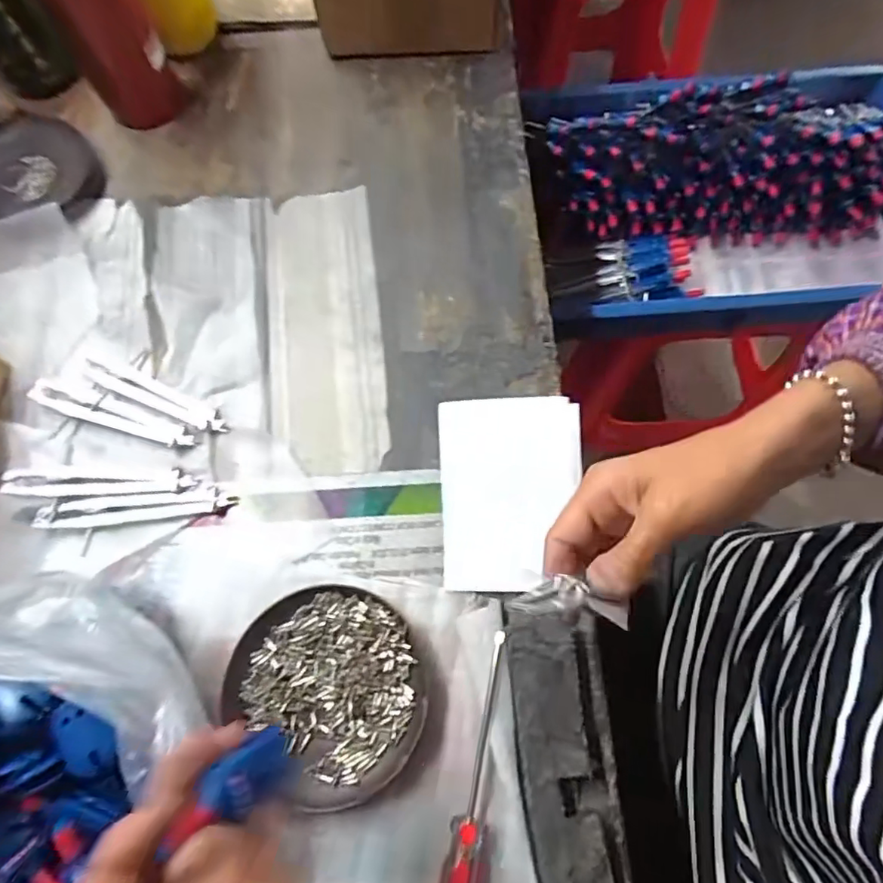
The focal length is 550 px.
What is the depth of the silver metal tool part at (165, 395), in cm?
39.4
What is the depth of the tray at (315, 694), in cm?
32.5
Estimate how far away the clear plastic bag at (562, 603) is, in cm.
25.4
